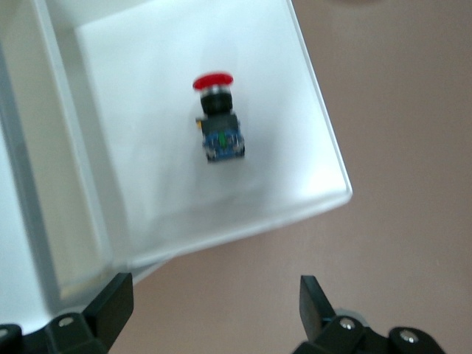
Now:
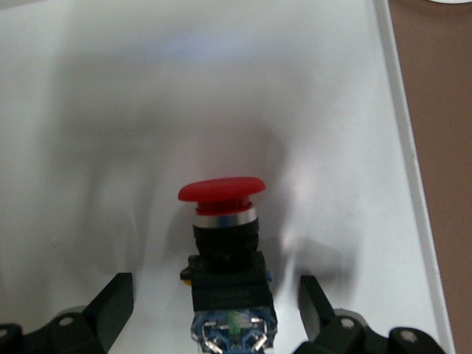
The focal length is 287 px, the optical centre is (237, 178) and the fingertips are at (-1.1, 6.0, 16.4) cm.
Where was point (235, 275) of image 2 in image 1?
[220, 115]
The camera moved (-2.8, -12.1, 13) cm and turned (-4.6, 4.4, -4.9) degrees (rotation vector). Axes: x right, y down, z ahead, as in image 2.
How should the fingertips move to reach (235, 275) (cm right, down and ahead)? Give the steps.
Same point in image 1: (220, 115)
Lens distortion: small
Without the rotation = (220, 115) rotated by (4.6, -4.4, 4.9) degrees = (204, 88)
Disparity in y = 88 - 275 = -187 px
Pixels from centre = 88 - 178 = -90 px
Depth = (focal length * move down - pixels from centre * move ahead) / disparity = (287 * (-12.1) - (-90) * 13) / (-187) = (-3472.7 - (-1170)) / (-187) = -2302.7 / (-187) = 12.3 cm
Right of the camera = (x - centre x) * depth / focal length = (235 - 237) * 12.3 / 287 = -0.1 cm
Down from the camera = (y - centre y) * depth / focal length = (275 - 178) * 12.3 / 287 = 4.2 cm
From the fingertips = (right, down, depth) - fingertips = (-0.1, 4.2, 12.3) - (-1.1, 6.0, 16.4) = (1.0, -1.8, -4.1) cm
If I closed now, would that point be between the fingertips? no
